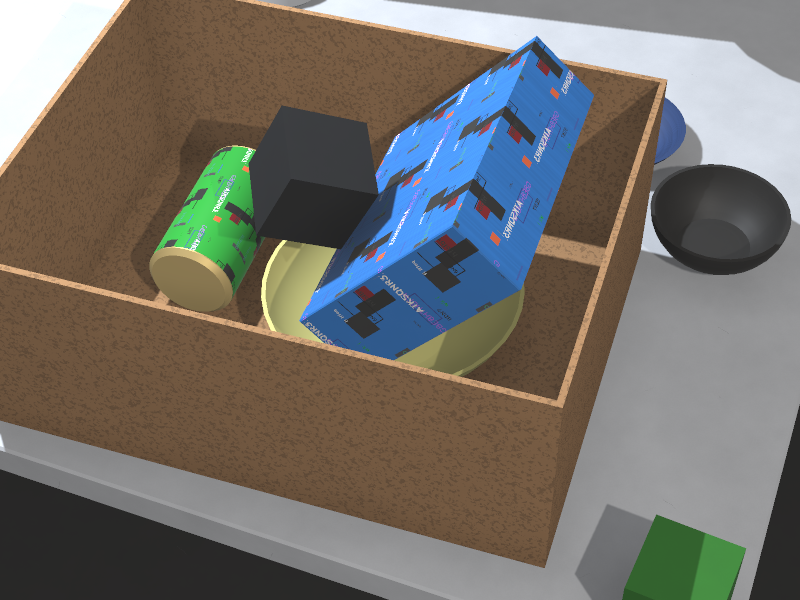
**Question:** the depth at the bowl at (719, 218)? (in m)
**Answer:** 1.152

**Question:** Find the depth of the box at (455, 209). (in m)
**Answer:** 0.870

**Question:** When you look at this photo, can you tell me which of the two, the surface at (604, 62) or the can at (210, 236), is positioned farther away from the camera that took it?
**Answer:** surface at (604, 62)

